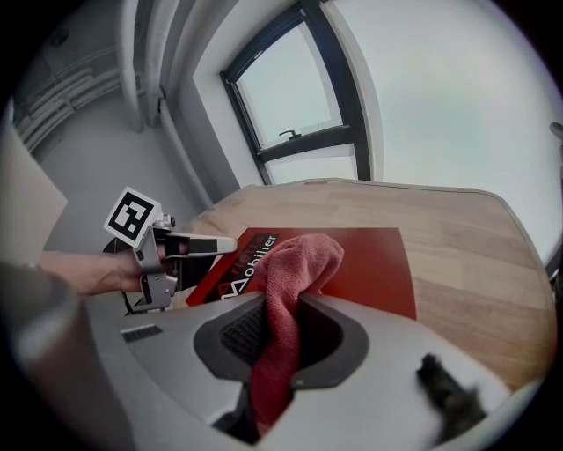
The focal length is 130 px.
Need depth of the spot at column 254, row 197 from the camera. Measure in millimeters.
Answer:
671 mm from the camera.
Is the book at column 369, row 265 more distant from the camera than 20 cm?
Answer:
No.
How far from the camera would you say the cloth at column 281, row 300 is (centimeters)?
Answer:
The cloth at column 281, row 300 sits about 8.6 cm away.
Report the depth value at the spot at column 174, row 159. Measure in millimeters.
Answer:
Somewhere near 1418 mm.
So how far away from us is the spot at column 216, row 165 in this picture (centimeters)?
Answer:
Close to 118.6 cm.
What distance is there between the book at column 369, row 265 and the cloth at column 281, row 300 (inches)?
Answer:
3.6 in
